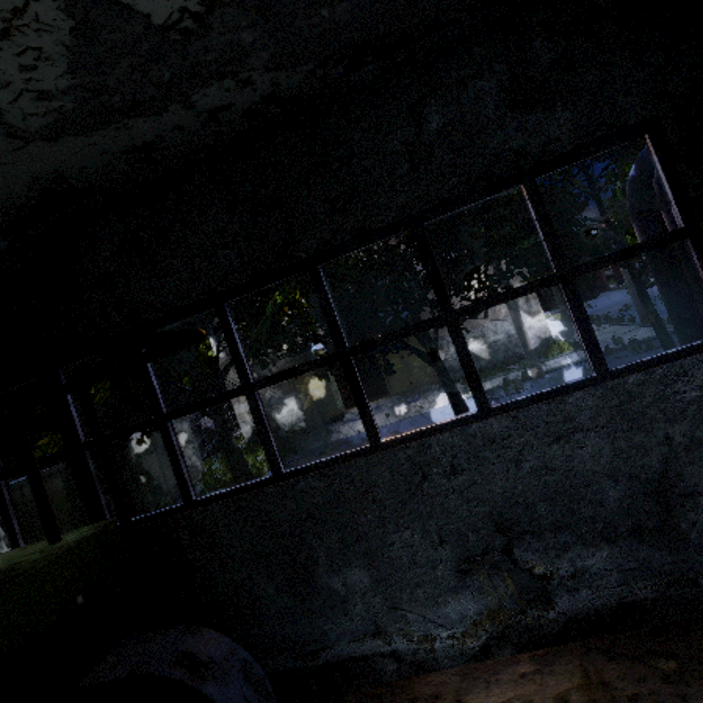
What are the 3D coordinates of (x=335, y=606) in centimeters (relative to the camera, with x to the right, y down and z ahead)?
(-20, 308, 626)

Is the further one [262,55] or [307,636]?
[307,636]

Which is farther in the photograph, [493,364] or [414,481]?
[493,364]

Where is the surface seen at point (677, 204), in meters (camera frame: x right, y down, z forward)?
(3.40, -1.55, 5.31)

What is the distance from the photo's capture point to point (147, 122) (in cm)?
519

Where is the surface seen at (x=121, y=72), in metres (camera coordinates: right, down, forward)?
(-2.06, -2.50, 4.28)

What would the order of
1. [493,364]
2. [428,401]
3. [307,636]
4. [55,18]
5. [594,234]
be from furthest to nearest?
[493,364] > [428,401] > [594,234] > [307,636] > [55,18]

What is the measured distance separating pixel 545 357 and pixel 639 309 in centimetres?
549

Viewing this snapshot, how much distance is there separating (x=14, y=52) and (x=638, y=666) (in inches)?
306

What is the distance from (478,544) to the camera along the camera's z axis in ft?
19.4

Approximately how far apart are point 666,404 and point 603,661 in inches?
107

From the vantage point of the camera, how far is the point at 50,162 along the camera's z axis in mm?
5244

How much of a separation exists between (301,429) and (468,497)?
80.8 ft

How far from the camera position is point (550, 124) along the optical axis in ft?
17.8

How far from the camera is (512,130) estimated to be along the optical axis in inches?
216

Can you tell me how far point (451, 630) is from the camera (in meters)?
6.04

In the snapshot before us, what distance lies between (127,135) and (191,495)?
174 inches

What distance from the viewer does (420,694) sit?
5840 millimetres

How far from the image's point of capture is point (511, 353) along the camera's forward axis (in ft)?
90.6

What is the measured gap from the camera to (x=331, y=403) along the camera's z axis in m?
28.8

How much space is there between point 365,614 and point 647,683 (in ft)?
9.42

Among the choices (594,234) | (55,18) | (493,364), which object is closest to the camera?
(55,18)
